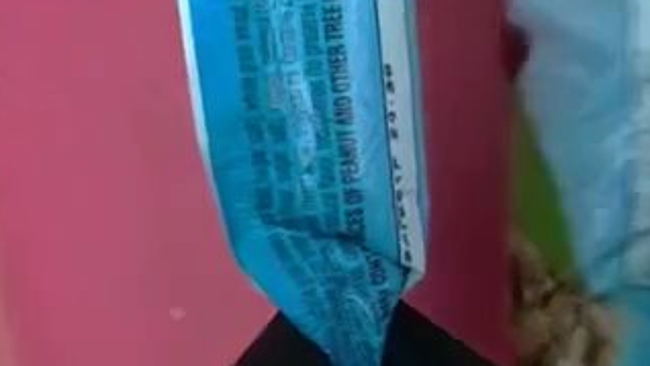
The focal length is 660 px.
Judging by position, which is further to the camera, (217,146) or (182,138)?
(182,138)

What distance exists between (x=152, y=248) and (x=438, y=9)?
0.228ft

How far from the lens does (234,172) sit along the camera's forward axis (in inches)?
3.11

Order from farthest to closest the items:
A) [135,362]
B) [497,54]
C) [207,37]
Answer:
[135,362], [497,54], [207,37]

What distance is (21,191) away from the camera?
5.32 inches

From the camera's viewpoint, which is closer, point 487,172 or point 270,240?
point 270,240

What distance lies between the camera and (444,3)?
10.7cm

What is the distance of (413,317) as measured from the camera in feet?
0.297

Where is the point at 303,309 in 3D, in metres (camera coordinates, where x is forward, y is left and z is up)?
(0.081, 0.003, -0.015)

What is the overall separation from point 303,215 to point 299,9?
2.4 centimetres

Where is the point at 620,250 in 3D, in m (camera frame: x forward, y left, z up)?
(0.089, -0.038, -0.009)

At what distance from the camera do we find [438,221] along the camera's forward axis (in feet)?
0.369

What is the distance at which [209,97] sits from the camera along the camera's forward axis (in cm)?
7.8

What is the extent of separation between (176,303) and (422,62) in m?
0.066

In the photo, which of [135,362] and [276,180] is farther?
[135,362]

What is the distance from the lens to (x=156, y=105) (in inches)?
4.87

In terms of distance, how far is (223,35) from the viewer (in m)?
0.076

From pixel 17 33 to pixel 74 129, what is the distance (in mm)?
23

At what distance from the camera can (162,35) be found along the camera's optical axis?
0.400 ft

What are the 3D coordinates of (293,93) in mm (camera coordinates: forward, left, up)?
(77, 4, 10)

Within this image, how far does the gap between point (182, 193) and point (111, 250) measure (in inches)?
0.83

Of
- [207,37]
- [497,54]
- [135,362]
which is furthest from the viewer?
[135,362]

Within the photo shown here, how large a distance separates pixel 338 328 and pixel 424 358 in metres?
0.011
